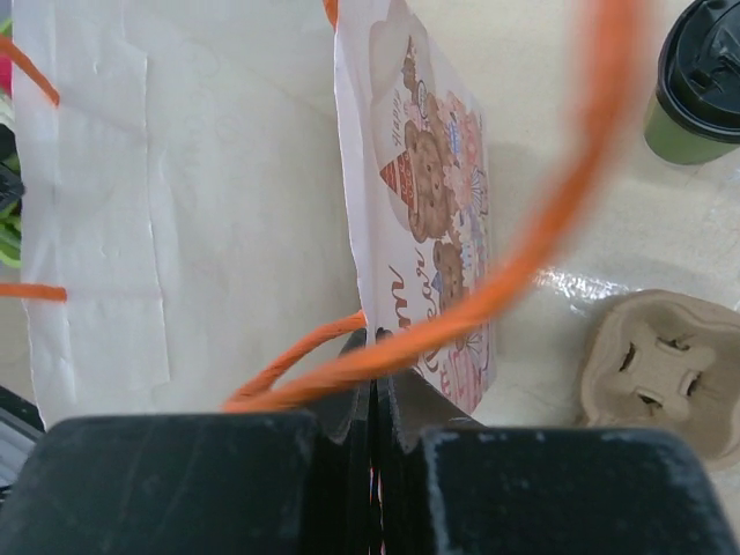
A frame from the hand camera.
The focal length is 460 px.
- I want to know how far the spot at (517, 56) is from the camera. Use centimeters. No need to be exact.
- 40 cm
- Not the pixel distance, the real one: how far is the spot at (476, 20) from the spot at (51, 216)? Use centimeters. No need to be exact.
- 39 cm
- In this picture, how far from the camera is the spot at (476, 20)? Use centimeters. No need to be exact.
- 41 cm
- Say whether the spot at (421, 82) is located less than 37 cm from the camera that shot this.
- yes
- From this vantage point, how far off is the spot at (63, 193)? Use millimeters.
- 172 mm
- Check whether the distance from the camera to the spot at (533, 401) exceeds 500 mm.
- no
